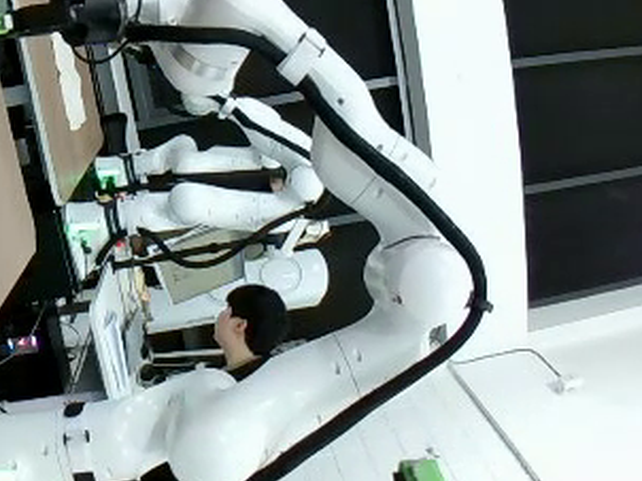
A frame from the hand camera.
The surface at (581, 420) vs the surface at (249, 450), which is nearer the lens? The surface at (249, 450)
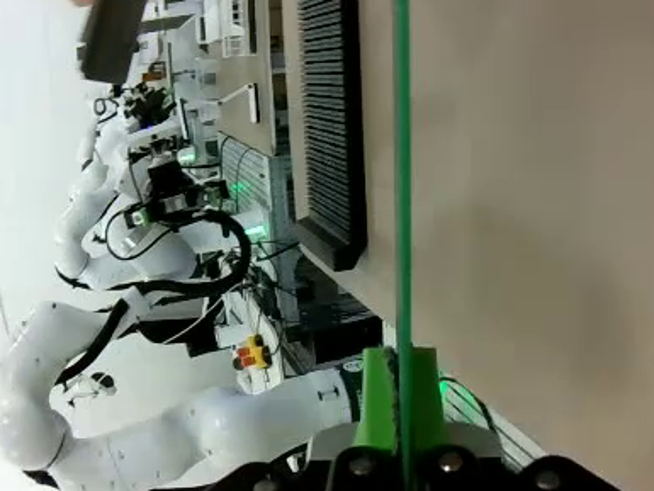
The surface at (603, 175) vs the surface at (532, 216), which is nearer the lens? The surface at (603, 175)
